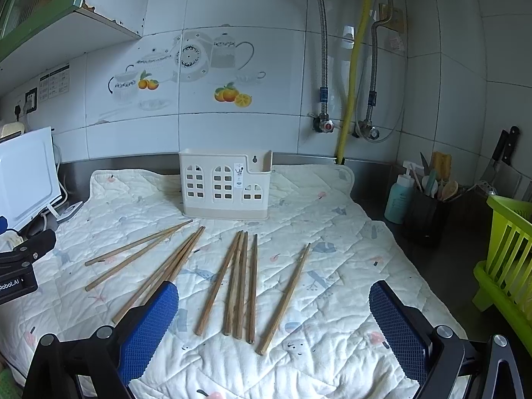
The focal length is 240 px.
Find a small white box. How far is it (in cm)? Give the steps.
Pixel: (226, 185)
Edge pixels: (181, 183), (269, 185)
Span in the image = sqrt((269 - 181)**2 + (185 - 183)**2) = 88 px
True span ~ 18.9 cm
Depth = focal length * true span / span in the image = 240 * 18.9 / 88 = 51.5 cm
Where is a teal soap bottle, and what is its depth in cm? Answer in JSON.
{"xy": [401, 193], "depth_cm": 52.5}
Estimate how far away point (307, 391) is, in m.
0.193
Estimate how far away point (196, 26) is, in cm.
45.4
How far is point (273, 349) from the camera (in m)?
0.232
